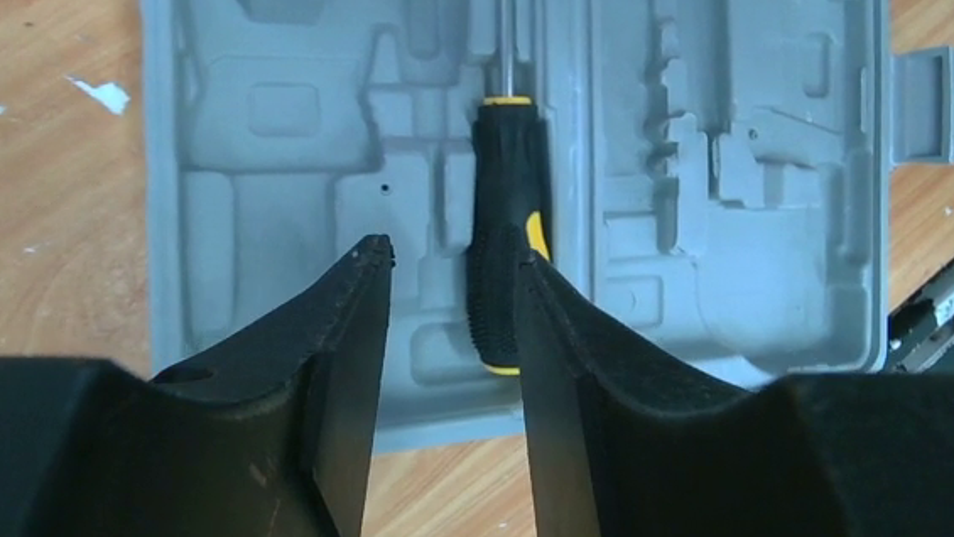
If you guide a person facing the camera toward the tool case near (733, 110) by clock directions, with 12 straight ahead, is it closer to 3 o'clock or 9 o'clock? 9 o'clock
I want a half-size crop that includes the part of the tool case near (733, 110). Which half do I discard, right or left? Left
